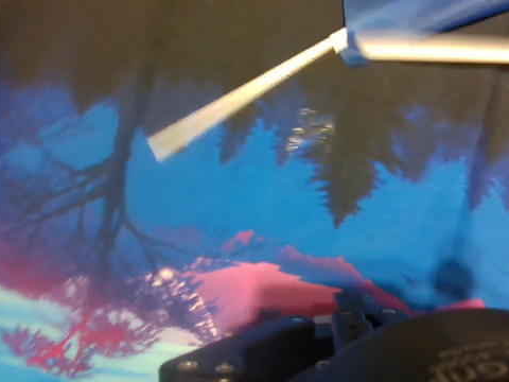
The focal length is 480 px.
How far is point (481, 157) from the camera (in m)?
0.317
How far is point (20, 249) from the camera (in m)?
0.336
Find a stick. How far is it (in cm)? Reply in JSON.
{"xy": [242, 96], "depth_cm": 33.0}
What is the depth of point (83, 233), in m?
0.333
